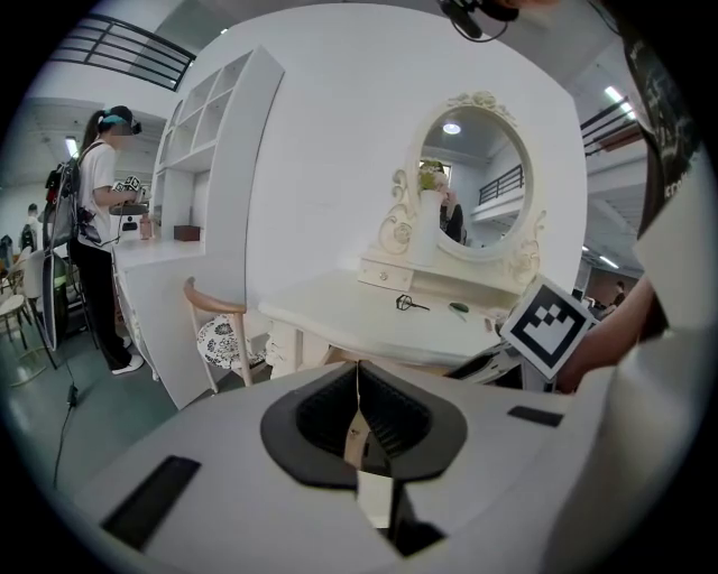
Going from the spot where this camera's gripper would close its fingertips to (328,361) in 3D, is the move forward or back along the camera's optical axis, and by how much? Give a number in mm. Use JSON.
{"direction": "forward", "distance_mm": 169}

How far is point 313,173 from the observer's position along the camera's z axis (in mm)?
651

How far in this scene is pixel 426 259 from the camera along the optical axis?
20.14 inches

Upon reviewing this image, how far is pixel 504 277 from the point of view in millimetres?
531

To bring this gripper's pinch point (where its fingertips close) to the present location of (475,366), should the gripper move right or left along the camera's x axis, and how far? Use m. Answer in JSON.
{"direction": "right", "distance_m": 0.150}

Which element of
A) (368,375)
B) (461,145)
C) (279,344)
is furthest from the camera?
(461,145)

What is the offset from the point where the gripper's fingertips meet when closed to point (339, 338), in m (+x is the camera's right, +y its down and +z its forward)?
(-0.036, 0.033, 0.148)

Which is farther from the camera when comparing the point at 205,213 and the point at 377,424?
the point at 205,213

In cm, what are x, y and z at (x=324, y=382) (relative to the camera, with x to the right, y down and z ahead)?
(-1.7, 5.2, 8.0)

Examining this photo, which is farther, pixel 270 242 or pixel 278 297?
pixel 270 242

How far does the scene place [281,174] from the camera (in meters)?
0.693

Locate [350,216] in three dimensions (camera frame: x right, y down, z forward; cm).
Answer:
(-2.7, -26.7, 65.1)

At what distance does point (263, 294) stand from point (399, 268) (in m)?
0.757

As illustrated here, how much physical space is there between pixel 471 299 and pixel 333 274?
20.69 inches

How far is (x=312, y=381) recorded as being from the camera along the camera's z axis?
0.082m

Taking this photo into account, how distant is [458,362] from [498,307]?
440mm

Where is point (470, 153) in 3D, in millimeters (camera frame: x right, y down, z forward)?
(442, -510, 488)

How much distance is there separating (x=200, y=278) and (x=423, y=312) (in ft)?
2.967

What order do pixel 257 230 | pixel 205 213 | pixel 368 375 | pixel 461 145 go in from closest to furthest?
1. pixel 368 375
2. pixel 461 145
3. pixel 205 213
4. pixel 257 230

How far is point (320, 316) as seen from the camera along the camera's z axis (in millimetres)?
295

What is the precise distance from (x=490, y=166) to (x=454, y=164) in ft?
0.498

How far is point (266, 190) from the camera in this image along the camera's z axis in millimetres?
732

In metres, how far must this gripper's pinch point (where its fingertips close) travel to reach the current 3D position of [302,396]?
0.054

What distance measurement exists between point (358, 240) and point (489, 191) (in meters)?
0.560

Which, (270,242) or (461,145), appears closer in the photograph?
(461,145)

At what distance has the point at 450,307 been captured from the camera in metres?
0.448

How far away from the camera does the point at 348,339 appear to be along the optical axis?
0.838ft
